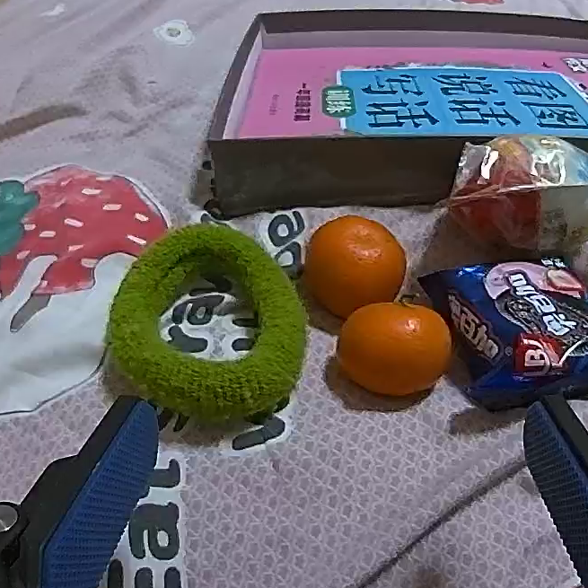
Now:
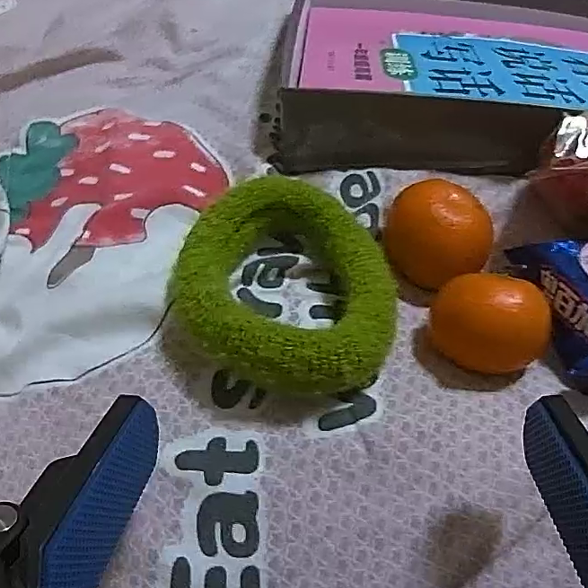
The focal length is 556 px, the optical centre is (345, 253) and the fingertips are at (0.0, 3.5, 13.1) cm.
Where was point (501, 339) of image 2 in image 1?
[396, 364]
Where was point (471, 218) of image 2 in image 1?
[381, 251]
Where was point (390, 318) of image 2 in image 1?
[296, 348]
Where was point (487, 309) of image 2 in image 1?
[383, 336]
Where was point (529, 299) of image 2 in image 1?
[425, 325]
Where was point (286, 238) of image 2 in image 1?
[217, 278]
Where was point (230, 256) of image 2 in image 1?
[159, 299]
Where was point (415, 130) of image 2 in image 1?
[344, 168]
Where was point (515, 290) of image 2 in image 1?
[411, 317]
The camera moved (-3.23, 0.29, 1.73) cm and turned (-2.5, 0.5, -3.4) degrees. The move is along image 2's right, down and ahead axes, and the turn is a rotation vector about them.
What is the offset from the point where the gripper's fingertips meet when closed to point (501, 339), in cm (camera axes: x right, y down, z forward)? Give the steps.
Same point in image 1: (396, 364)
Lens distortion: small
Without the rotation = (396, 364) rotated by (2.5, -0.5, 3.4) degrees = (385, 342)
Shift in x = 385 - 501 = -116 px
Pixels from centre = 385 - 345 = 40 px
Depth = (focal length * move right - pixels from centre * move ahead) / shift = (556 * (-3.23) - 40 * 1.73) / (-116) = (-1795.88 - 69.2) / (-116) = -1865.08 / (-116) = 16.1 cm
Right of the camera ~ 4.7 cm
Down from the camera ~ 2.6 cm
From the fingertips = (right, down, depth) - fingertips = (4.7, 2.6, 16.1) - (0.0, 3.5, 13.1) = (4.7, -0.9, 3.0) cm
Between the fingers? no
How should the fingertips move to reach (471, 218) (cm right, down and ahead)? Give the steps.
Same point in image 1: (381, 251)
Lens distortion: small
Without the rotation = (381, 251) rotated by (2.5, -0.5, 3.4) degrees = (377, 229)
Shift in x = 377 - 471 = -94 px
Pixels from centre = 377 - 345 = 32 px
Depth = (focal length * move right - pixels from centre * move ahead) / shift = (556 * (-3.23) - 32 * 1.73) / (-94) = (-1795.88 - 55.36) / (-94) = -1851.24 / (-94) = 19.7 cm
Right of the camera = (x - centre x) * depth / focal length = (471 - 345) * 19.7 / 556 = 4.5 cm
Down from the camera = (y - centre y) * depth / focal length = (218 - 253) * 19.7 / 556 = -1.2 cm
From the fingertips = (right, down, depth) - fingertips = (4.5, -1.2, 19.7) - (0.0, 3.5, 13.1) = (4.5, -4.7, 6.6) cm
Between the fingers? no
